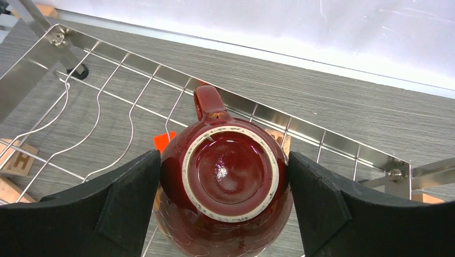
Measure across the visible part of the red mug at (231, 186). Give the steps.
True size ≈ 8.4 cm
Edge pixels: (162, 151), (289, 216)
Size in the image = √((289 − 162)² + (216 − 151)²) = 143 px
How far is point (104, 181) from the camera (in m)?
0.097
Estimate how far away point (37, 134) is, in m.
0.260
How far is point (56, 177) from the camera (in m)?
0.243
